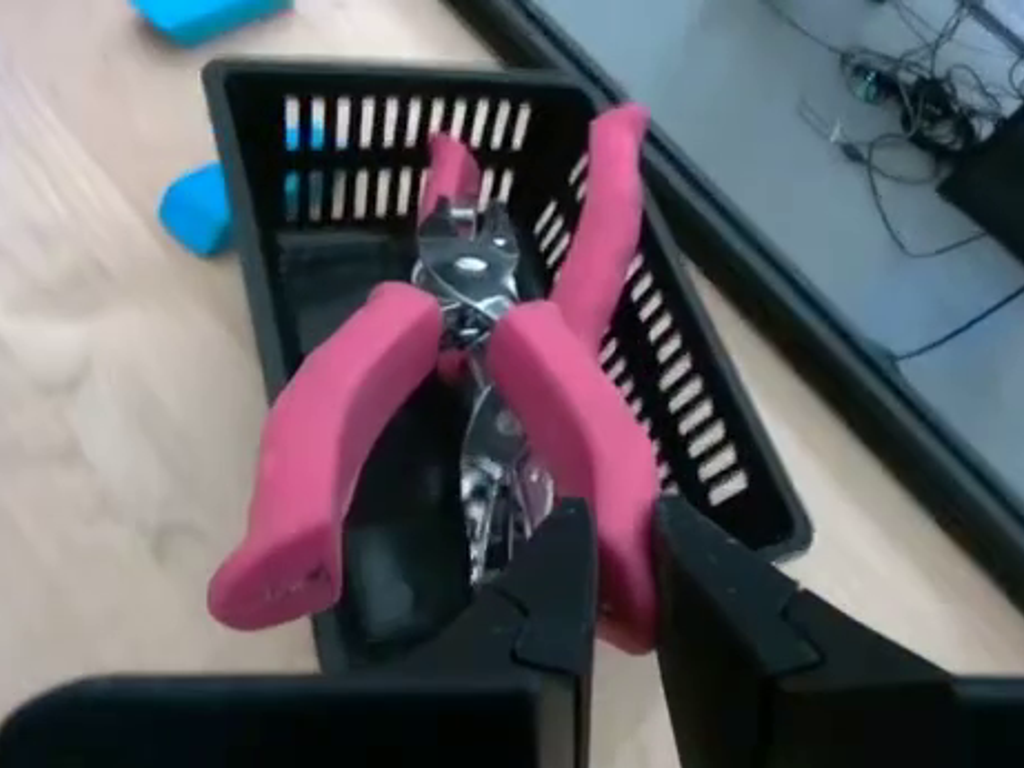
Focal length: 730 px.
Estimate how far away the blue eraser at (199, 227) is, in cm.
21.4
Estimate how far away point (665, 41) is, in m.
1.953
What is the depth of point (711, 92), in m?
1.919
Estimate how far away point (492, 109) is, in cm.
21.5
